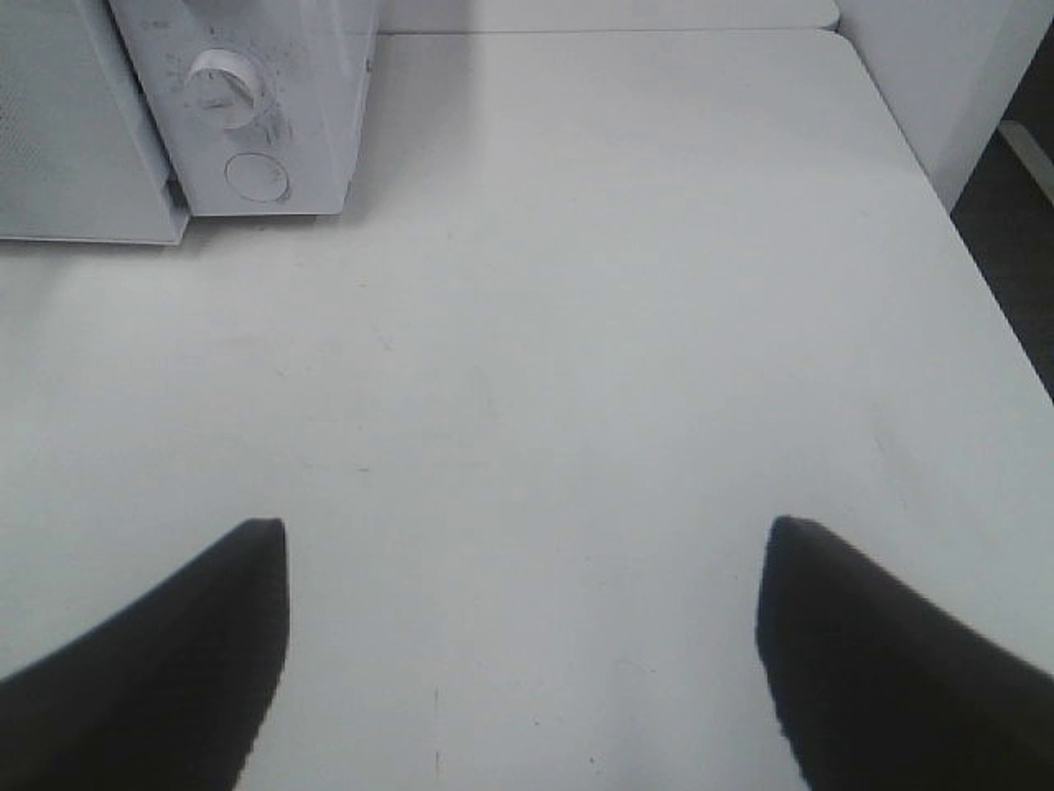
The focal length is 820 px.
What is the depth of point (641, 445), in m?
0.422
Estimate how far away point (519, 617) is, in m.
0.365
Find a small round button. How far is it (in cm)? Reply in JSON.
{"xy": [257, 177], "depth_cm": 48.8}
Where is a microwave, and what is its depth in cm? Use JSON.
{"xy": [155, 114], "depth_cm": 45.4}
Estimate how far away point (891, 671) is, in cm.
8.5
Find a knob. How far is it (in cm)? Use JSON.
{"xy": [224, 86], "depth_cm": 42.4}
